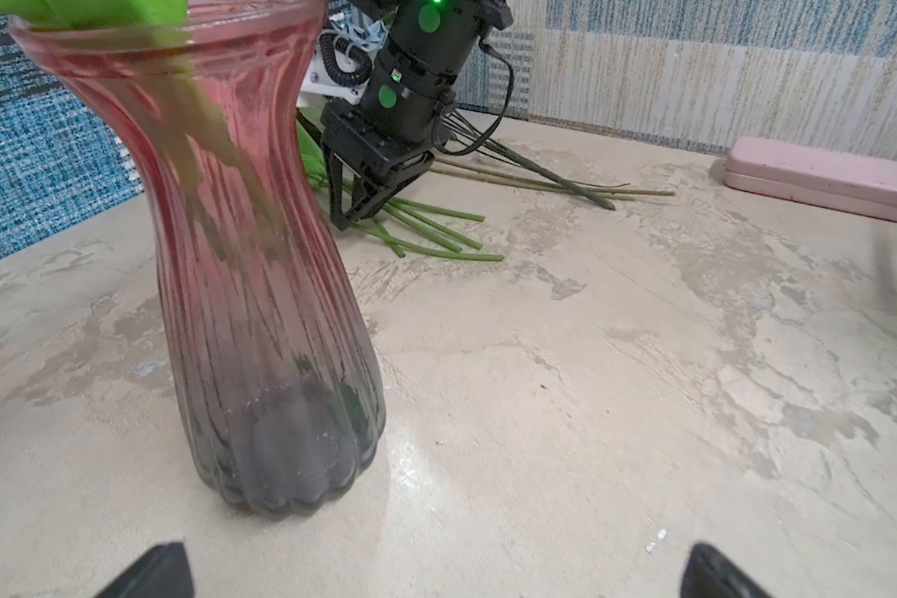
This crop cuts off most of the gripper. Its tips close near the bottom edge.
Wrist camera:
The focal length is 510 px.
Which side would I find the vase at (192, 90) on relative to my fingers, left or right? left
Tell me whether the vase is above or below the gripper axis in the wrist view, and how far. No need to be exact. 7 centimetres up
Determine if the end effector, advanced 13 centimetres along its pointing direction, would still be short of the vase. no
